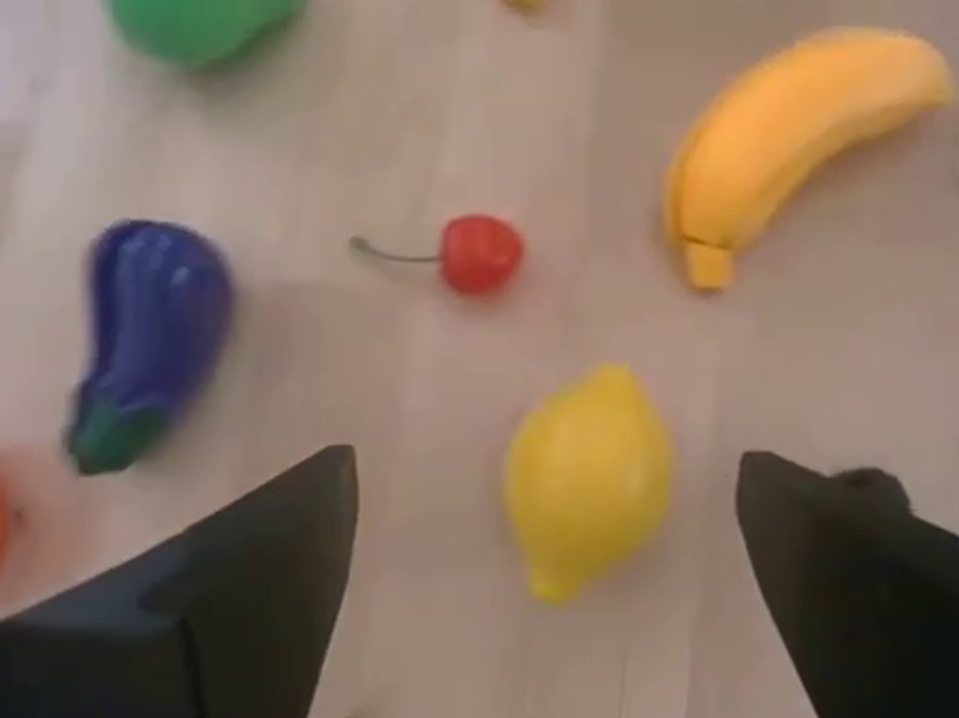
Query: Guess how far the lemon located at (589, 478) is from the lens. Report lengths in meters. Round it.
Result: 0.17 meters
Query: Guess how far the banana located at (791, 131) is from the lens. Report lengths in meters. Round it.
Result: 0.19 meters
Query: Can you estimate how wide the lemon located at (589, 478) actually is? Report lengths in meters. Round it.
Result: 0.05 meters
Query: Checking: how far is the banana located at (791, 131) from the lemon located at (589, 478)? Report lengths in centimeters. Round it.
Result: 11 centimeters
